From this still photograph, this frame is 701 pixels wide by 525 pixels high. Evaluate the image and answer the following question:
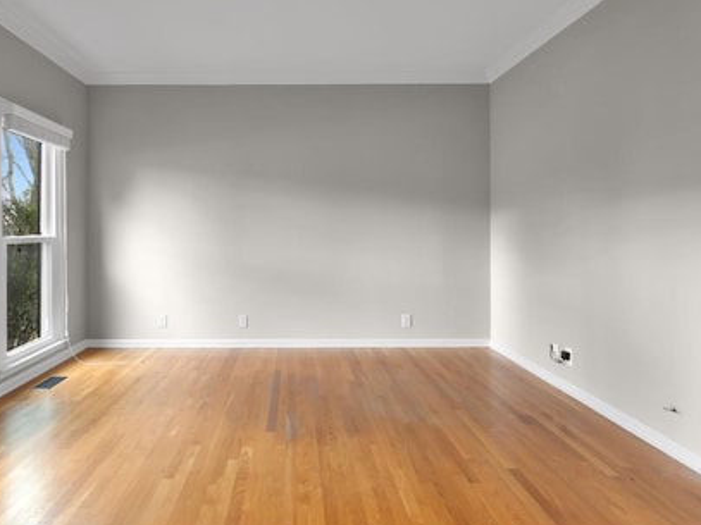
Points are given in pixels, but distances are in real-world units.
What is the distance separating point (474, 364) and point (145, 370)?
9.61 feet

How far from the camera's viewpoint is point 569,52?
3.79 meters

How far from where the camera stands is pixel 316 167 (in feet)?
16.4

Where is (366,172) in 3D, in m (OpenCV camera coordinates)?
(0.13, -0.93, 5.08)

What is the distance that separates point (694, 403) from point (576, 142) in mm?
1862

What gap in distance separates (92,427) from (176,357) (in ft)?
5.56

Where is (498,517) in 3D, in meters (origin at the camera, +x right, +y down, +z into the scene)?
(0.60, 1.06, 2.20)

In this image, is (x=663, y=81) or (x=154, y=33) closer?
(x=663, y=81)

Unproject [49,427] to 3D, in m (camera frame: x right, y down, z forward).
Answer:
(-1.86, 1.02, 2.86)

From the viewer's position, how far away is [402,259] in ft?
16.9

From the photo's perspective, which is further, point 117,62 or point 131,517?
point 117,62

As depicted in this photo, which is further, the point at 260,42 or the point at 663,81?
the point at 260,42

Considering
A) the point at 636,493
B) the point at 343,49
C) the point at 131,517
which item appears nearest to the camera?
the point at 131,517

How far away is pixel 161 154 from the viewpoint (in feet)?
15.7

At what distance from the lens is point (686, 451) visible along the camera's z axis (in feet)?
9.30

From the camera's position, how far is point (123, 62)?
4.39 metres

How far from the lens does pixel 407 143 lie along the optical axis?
202 inches

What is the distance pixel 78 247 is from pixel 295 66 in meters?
2.78

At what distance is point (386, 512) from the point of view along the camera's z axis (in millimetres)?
2171

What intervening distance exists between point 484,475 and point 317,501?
34.2 inches

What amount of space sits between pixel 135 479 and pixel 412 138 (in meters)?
4.02

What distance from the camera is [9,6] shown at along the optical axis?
3.15 metres

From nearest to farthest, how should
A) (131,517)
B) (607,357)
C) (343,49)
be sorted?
(131,517) < (607,357) < (343,49)
